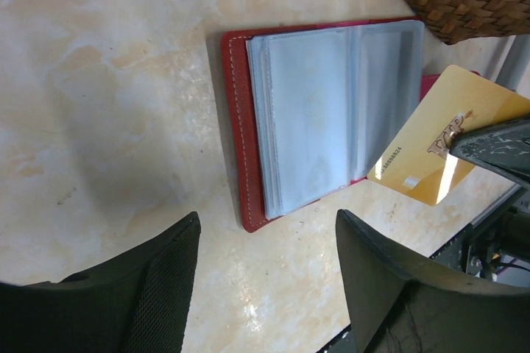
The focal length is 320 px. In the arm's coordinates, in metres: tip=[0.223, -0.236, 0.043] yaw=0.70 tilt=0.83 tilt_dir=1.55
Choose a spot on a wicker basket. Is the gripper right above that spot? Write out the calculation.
Wicker basket: at (458, 20)
Where the gripper would land: (241, 201)
Offset right in the image ≈ 0.150 m
Offset up in the image ≈ 0.102 m
Image right, in the arm's axes = (cos(yaw), sin(yaw)) = (cos(0.70), sin(0.70)) = (0.765, 0.644)
Image up, in the arm's axes = (-sin(yaw), cos(yaw)) = (-0.644, 0.765)
Move = offset right * image right + offset up * image up = 0.150 * (0.765, 0.644) + 0.102 * (-0.644, 0.765) = (0.049, 0.175) m
Target = tip + move = (0.223, -0.236) + (0.049, 0.175) = (0.272, -0.061) m
Distance to move = sqrt(0.049^2 + 0.175^2) = 0.182 m
Lined up (within 0.02 m)? 0.182 >= 0.02, so no
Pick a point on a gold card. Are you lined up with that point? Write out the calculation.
Gold card: at (467, 103)
Where the gripper would land: (241, 201)
Offset right in the image ≈ 0.114 m
Offset up in the image ≈ 0.050 m
Image right, in the arm's axes = (cos(yaw), sin(yaw)) = (cos(0.70), sin(0.70)) = (0.765, 0.644)
Image up, in the arm's axes = (-sin(yaw), cos(yaw)) = (-0.644, 0.765)
Move = offset right * image right + offset up * image up = 0.114 * (0.765, 0.644) + 0.050 * (-0.644, 0.765) = (0.055, 0.112) m
Target = tip + move = (0.223, -0.236) + (0.055, 0.112) = (0.278, -0.124) m
Distance to move = sqrt(0.055^2 + 0.112^2) = 0.125 m
Lined up (within 0.02 m)? 0.125 >= 0.02, so no
